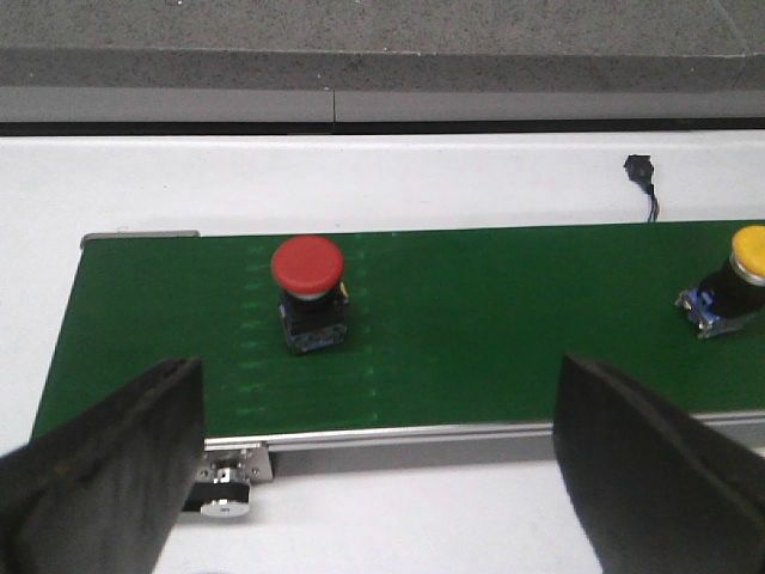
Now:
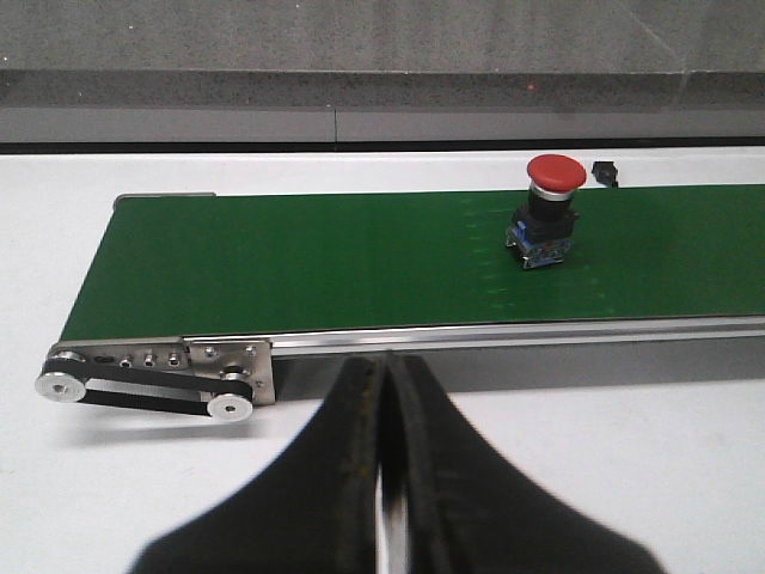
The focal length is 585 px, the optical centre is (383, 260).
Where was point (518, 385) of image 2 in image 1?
[536, 461]
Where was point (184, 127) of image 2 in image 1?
[159, 108]
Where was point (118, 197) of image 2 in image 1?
[85, 237]
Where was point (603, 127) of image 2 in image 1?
[641, 110]
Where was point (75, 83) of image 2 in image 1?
[26, 62]
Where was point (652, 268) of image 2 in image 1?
[697, 345]
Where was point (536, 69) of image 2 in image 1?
[572, 50]
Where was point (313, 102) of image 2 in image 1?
[309, 83]
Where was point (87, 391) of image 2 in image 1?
hidden
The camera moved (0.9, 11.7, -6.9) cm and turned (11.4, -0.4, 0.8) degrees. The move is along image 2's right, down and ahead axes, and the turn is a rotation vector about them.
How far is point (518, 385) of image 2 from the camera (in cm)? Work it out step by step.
Match in image 1: (536, 461)
Lens distortion: small
With the camera's turn undone = (536, 461) rotated by (-11.4, 0.4, -0.8) degrees = (559, 601)
Disparity in y = 601 - 385 = 216 px
Pixels from centre = 601 - 260 = 341 px
Depth = (focal length * move down - pixels from centre * move ahead) / disparity = (585 * 11.7 - 341 * (-6.9)) / 216 = (6844.5 - (-2352.9)) / 216 = 9197.4 / 216 = 42.6 cm
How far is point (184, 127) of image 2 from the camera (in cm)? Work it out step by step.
Match in image 1: (159, 108)
Lens distortion: small
With the camera's turn undone = (159, 108) rotated by (-11.4, 0.4, -0.8) degrees = (169, 231)
Disparity in y = 231 - 127 = 104 px
Pixels from centre = 231 - 260 = -29 px
Depth = (focal length * move down - pixels from centre * move ahead) / disparity = (585 * 11.7 - (-29) * (-6.9)) / 104 = (6844.5 - 200.1) / 104 = 6644.4 / 104 = 63.9 cm
